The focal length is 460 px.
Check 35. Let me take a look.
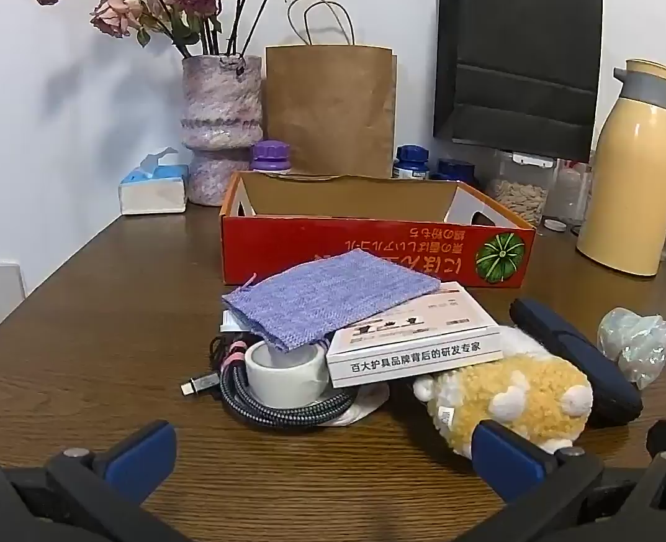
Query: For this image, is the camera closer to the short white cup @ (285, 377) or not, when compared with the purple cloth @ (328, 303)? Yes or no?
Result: Yes.
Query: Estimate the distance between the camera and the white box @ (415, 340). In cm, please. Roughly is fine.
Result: 25 centimeters.
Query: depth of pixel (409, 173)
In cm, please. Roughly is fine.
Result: 75 centimeters.
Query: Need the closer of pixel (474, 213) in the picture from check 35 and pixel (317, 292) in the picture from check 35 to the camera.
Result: Pixel (317, 292) in the picture from check 35.
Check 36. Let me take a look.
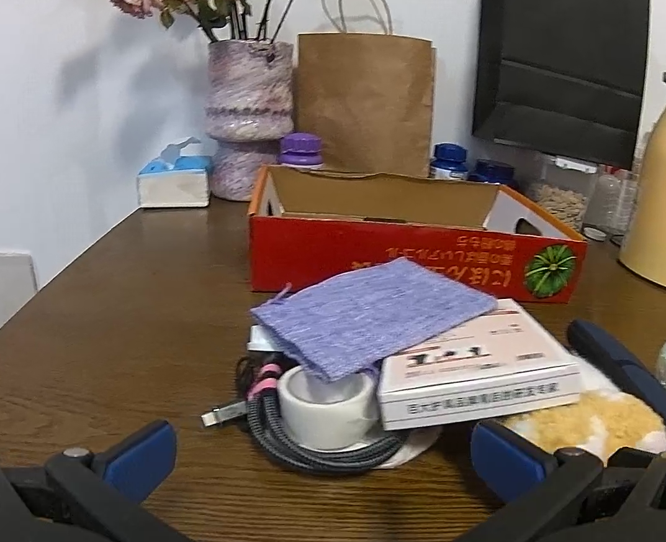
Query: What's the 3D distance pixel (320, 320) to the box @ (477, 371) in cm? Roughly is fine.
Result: 11 centimeters.
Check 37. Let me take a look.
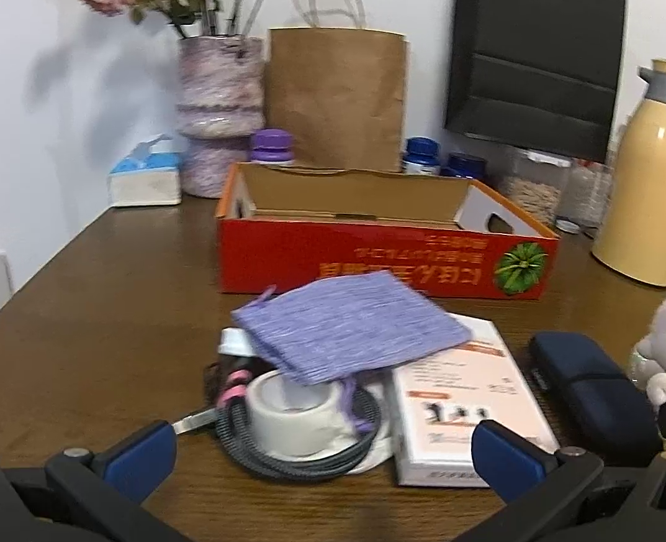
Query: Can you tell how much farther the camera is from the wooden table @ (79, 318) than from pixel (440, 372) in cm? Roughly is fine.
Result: 7 centimeters.
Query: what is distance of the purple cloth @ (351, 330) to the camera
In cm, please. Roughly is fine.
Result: 28 centimeters.
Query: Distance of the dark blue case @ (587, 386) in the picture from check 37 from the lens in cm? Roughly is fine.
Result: 28 centimeters.
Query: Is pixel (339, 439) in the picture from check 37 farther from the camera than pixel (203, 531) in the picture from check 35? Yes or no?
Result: Yes.
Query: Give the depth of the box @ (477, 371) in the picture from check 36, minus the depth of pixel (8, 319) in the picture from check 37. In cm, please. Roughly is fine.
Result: -13 centimeters.
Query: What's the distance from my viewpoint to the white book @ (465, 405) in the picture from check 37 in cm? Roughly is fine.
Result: 25 centimeters.
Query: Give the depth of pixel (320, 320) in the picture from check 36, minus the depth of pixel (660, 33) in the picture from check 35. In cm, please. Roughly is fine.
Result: -41 centimeters.
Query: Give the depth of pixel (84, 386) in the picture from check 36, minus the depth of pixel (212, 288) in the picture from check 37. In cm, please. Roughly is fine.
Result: -15 centimeters.
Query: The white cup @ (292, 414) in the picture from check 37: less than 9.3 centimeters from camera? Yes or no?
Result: No.
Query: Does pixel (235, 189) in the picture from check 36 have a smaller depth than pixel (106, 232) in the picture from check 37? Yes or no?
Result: No.
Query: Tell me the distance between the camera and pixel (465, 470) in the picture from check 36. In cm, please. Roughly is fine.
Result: 23 centimeters.
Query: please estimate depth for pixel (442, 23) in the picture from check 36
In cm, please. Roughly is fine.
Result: 67 centimeters.
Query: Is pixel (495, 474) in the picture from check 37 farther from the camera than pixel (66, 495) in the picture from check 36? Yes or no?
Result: Yes.
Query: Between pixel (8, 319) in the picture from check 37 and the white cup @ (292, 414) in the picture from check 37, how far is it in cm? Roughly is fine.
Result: 29 centimeters.
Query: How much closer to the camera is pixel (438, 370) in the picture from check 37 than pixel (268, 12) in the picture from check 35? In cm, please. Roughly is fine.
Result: 42 centimeters.
